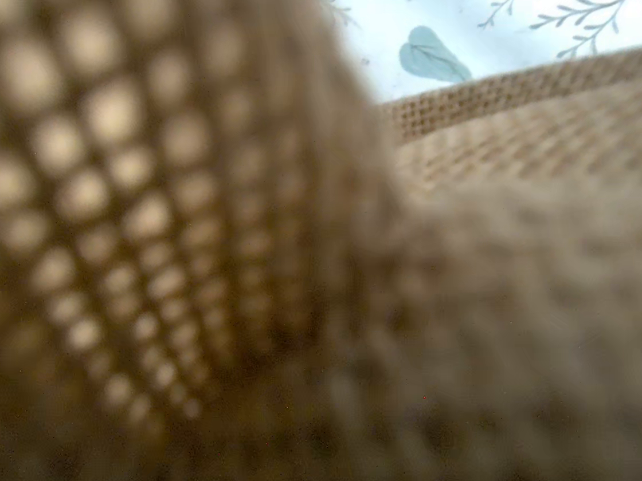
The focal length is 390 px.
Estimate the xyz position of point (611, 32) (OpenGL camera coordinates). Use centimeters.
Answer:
(9.6, 6.7, -16.6)

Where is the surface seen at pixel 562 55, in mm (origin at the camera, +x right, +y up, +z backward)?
(80, 60, -162)

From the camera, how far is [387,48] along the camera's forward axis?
152 millimetres

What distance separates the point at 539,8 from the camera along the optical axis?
16.2 cm

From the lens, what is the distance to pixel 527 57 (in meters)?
0.160

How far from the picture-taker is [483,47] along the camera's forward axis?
158 millimetres

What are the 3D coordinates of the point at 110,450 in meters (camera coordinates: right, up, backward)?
(-0.032, -0.030, -0.053)

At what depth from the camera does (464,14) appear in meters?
0.157

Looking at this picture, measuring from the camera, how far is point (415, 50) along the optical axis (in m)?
0.154

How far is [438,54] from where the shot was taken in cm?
15.5

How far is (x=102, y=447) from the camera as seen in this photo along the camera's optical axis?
52 mm

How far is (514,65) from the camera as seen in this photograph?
159 mm
